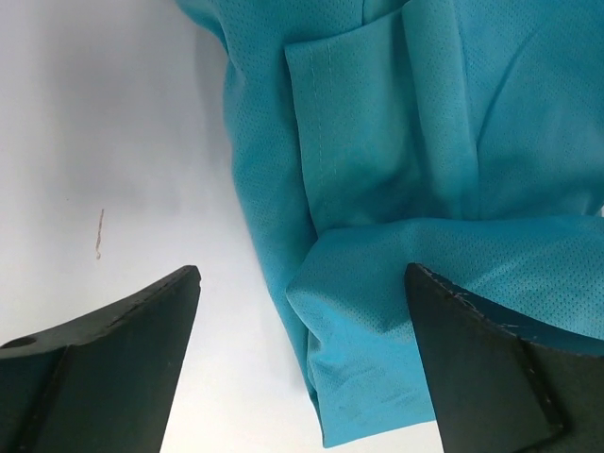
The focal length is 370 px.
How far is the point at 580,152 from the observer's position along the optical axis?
17.9 centimetres

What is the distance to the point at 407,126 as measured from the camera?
15.5 centimetres

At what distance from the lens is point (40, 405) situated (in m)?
0.061

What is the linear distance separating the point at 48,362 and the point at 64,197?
11.8 cm

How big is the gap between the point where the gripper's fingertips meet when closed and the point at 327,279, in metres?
0.012

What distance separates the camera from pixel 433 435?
27.6 cm

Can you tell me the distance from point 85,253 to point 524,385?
0.175 metres

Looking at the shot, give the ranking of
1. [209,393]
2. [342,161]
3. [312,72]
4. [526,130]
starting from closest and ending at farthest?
[312,72], [342,161], [526,130], [209,393]

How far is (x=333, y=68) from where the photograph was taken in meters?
0.131

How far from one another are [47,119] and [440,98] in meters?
0.155

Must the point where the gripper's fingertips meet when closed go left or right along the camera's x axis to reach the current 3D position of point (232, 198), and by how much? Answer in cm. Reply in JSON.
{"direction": "left", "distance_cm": 3.2}

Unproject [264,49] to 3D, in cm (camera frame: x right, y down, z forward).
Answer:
(-1.3, -6.0, 12.2)

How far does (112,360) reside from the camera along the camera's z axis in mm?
82

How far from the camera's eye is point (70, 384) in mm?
68

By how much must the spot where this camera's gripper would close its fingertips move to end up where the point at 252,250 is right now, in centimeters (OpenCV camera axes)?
(-2.5, -0.7, 3.6)

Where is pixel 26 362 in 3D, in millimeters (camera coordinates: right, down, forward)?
(-44, 21, 58)

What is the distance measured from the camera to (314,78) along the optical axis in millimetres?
131

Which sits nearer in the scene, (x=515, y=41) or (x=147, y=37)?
(x=147, y=37)

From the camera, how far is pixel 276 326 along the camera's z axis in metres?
0.207

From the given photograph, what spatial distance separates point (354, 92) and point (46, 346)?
0.395 feet

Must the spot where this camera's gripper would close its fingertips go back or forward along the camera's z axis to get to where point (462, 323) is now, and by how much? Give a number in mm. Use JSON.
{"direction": "back", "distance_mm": 54}

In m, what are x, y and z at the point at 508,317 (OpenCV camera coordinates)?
(0.050, 0.022, 0.090)

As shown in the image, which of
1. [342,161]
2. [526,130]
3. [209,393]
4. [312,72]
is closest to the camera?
[312,72]

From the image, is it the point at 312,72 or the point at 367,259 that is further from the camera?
the point at 367,259

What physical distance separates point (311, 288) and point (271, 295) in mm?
44

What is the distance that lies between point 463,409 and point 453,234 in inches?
2.85

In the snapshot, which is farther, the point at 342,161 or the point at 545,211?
the point at 545,211
